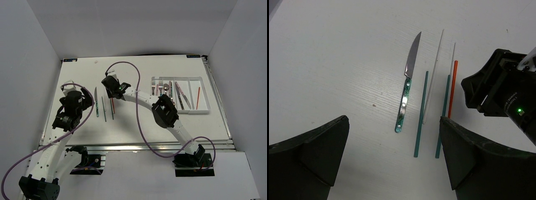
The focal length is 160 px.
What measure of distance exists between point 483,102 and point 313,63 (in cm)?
31.8

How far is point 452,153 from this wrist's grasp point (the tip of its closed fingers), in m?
0.059

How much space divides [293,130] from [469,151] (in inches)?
12.50

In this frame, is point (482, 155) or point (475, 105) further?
point (475, 105)

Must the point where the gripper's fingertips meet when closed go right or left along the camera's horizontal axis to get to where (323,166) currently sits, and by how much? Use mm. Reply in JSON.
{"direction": "left", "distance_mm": 42}

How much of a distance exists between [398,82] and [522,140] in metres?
0.333

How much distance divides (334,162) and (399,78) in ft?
0.850

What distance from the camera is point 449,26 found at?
398mm

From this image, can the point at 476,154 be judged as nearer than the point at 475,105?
Yes

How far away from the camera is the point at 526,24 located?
45.0 centimetres

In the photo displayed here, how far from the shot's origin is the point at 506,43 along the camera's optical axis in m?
0.427

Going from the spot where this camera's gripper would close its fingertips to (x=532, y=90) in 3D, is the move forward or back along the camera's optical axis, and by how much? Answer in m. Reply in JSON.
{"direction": "forward", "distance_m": 0.034}

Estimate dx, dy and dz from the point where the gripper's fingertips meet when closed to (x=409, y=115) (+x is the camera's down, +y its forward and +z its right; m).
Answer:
(0.014, 0.198, 0.027)

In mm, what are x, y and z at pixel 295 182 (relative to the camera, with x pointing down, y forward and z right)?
(38, 75, -48)

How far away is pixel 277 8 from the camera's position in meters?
0.326

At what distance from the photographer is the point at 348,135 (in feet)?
1.043

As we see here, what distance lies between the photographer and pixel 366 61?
34.5cm

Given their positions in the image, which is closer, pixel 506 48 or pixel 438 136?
pixel 438 136

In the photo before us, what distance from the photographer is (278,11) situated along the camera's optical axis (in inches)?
12.79

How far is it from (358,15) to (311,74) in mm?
161

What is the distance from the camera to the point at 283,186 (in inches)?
2.74

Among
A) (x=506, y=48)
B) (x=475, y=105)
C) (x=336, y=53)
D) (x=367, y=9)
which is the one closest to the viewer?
(x=475, y=105)

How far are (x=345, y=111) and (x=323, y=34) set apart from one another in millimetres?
166

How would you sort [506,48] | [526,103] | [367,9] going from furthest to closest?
[506,48] > [367,9] > [526,103]

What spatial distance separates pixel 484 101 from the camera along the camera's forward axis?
0.242 m

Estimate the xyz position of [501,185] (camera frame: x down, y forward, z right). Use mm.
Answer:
(32, 61, 39)

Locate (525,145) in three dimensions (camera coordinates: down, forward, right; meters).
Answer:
(0.109, 0.395, 0.308)
